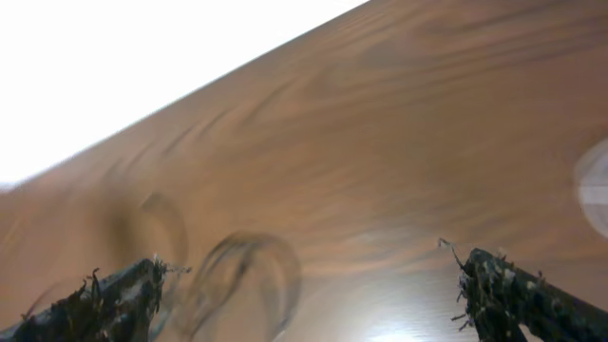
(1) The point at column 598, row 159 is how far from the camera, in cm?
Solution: approx. 28.6 centimetres
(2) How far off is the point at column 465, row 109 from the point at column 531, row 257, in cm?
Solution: approx. 16.7 centimetres
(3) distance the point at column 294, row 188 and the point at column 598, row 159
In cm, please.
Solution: approx. 33.2 centimetres
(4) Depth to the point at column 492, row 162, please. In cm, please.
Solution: approx. 32.8 centimetres
